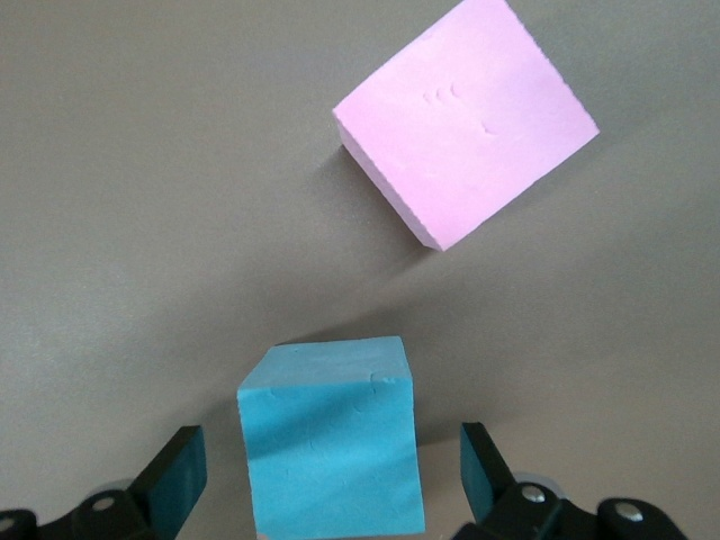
Find the distance between the light blue block @ (332,450) and the camera. (in inches) 5.9 in
Is it point (322,335) or the pink block @ (465,133) that's closer to the camera? The pink block @ (465,133)
I'm wondering how far the light blue block @ (332,450) is from the pink block @ (465,133). (in inches) 4.5 in
What distance separates point (414,74) from the camera in inches? 5.3 in
Estimate the true distance between point (604,104) and point (132,284). (in inches) 9.0 in
Tell me how far into the scene point (578,411) sits, measured from the camera. (in inches) 8.1 in
What depth does the camera see point (437,452) at in inches? 8.3 in
Need depth of point (132,284) from the camera. (in inches) 8.0 in
